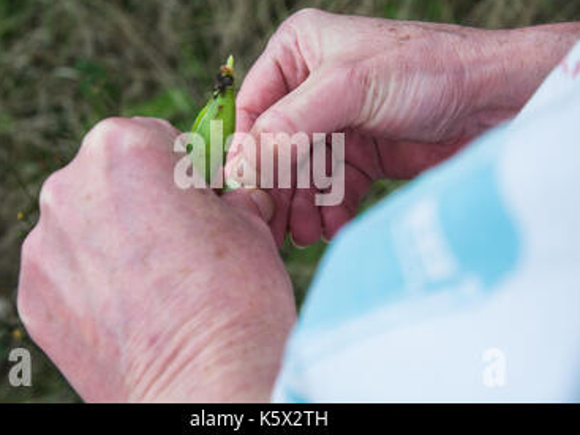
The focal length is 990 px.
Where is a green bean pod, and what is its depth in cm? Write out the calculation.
Position in the image: (215, 124)
Endpoints: (206, 181), (231, 56)
Size in pixels = √((231 − 206)² + (181 − 56)²) = 127 px
True size ≈ 4.5 cm
Depth = focal length × true size ÷ size in pixels = 990 × 4.5 ÷ 127 = 35.1 cm
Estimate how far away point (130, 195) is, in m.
0.310
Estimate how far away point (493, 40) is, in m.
0.375
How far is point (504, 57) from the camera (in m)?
0.372
